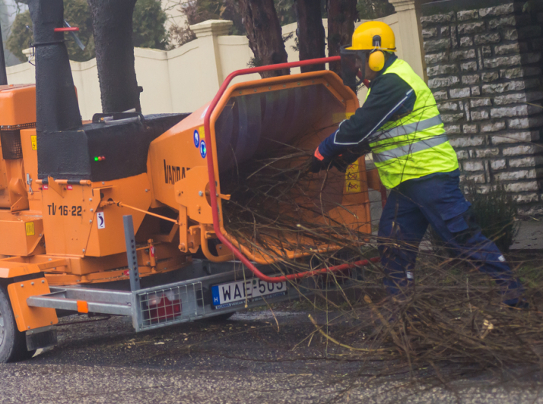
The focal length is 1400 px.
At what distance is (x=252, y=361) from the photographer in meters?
8.44

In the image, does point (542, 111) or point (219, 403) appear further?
point (542, 111)

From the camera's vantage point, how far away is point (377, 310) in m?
7.17

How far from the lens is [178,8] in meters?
38.3

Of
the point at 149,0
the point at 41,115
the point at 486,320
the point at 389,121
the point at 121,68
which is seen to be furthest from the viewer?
the point at 149,0

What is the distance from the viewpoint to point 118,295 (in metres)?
8.32

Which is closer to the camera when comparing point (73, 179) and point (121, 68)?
point (73, 179)

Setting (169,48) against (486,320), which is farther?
(169,48)

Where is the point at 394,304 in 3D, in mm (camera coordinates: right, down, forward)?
(621, 517, 7054)

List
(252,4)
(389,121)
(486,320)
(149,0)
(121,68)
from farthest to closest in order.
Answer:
(149,0), (121,68), (252,4), (389,121), (486,320)

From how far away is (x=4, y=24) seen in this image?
4704 cm

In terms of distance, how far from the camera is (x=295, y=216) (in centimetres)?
898

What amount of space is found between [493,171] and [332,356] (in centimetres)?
742

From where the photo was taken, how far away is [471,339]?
646 cm

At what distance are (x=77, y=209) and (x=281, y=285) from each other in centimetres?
144

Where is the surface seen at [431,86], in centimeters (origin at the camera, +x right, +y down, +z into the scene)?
(176, -127, 1532)

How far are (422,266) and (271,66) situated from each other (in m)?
1.44

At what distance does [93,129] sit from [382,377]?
3.18 metres

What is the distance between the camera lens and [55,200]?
31.4ft

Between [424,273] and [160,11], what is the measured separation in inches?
1169

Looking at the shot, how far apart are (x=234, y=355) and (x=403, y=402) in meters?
2.69

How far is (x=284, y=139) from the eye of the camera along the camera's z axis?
9.48 m

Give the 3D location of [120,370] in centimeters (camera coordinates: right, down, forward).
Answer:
(-92, 103, 853)
